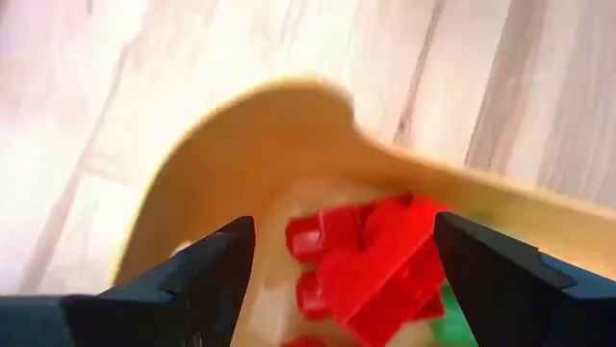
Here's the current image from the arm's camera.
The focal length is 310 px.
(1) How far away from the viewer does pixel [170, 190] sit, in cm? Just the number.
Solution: 8.9
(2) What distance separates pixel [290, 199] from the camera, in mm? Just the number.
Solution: 196
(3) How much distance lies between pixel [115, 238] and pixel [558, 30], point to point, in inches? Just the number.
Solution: 12.5
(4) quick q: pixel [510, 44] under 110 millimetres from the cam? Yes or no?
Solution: No.
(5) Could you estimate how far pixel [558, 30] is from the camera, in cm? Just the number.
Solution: 20.2
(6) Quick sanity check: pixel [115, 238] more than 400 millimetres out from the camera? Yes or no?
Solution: No.
